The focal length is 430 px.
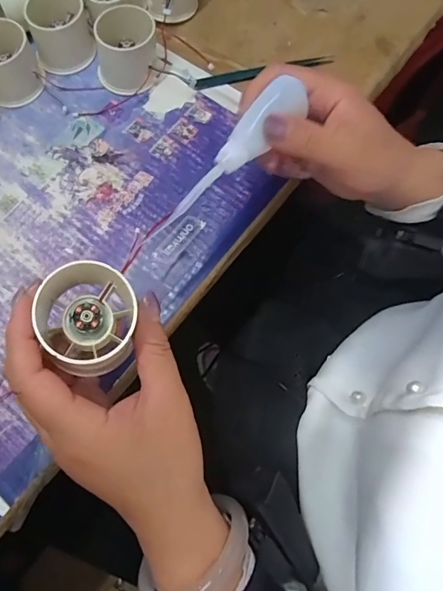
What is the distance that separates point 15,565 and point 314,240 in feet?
2.157

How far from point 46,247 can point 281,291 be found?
21.5 cm

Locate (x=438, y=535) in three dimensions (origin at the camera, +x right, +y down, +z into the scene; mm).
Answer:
(87, 97, 214)

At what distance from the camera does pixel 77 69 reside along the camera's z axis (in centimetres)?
36.1

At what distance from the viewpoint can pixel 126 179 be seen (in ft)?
1.124

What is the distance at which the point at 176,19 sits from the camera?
15.25 inches

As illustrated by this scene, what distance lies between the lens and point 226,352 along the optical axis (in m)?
0.388

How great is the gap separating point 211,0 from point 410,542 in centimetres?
44.6

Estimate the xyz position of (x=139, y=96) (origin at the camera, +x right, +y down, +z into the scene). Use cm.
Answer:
(-7.6, -18.2, 36.3)

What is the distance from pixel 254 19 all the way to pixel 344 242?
0.230m

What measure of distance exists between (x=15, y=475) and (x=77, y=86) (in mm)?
321

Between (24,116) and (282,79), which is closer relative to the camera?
(282,79)

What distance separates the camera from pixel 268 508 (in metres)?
0.286

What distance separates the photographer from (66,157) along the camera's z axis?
34.1 centimetres

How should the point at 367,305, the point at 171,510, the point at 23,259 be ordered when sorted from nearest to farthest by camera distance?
1. the point at 171,510
2. the point at 23,259
3. the point at 367,305

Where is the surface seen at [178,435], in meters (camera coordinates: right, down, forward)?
(-0.025, 0.068, 0.228)

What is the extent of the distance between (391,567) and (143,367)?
0.446ft

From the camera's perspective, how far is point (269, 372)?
0.362 meters

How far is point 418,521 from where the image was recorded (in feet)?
0.728

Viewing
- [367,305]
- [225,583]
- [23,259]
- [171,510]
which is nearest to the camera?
[171,510]

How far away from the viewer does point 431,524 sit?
0.218m

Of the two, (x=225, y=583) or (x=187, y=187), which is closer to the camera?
(x=225, y=583)

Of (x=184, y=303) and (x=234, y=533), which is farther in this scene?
(x=184, y=303)
